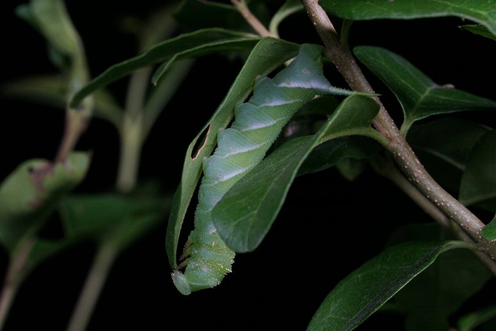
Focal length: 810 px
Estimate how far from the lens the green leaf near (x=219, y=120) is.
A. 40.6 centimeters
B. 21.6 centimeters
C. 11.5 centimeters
B
